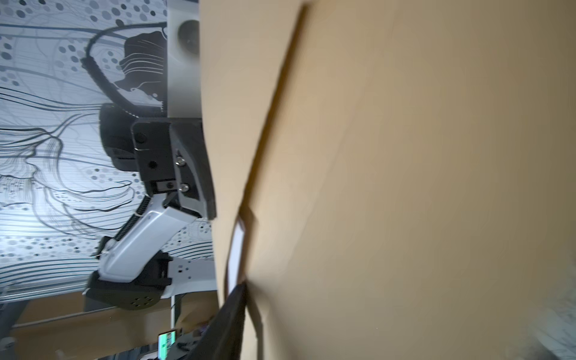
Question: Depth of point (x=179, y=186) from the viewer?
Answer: About 16.1cm

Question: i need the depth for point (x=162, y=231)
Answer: About 30.7cm

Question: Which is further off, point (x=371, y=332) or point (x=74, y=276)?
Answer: Point (x=74, y=276)

